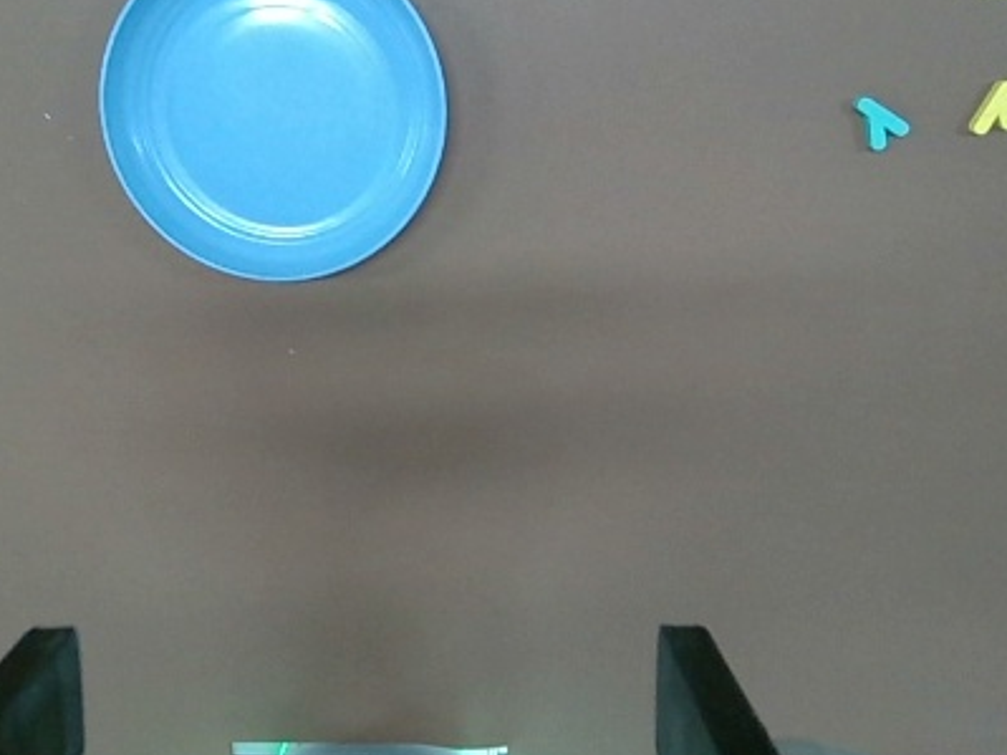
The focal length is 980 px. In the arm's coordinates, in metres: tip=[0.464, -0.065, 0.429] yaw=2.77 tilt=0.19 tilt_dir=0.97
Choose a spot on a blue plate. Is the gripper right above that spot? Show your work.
Blue plate: at (271, 77)
Where the gripper would land: (449, 183)
Offset right in the image ≈ -0.102 m
Offset up in the image ≈ 0.064 m
Image right, in the arm's axes = (cos(yaw), sin(yaw)) = (cos(2.77), sin(2.77)) = (-0.932, 0.363)
Image up, in the arm's axes = (-sin(yaw), cos(yaw)) = (-0.363, -0.932)
Move = offset right · image right + offset up · image up = -0.102 · (-0.932, 0.363) + 0.064 · (-0.363, -0.932) = (0.072, -0.097) m
New position = tip + move = (0.464, -0.065) + (0.072, -0.097) = (0.536, -0.162) m
Distance to move = √(0.072² + (-0.097)²) = 0.121 m
Lined up (within 0.02 m)? 0.121 ≥ 0.02, so no
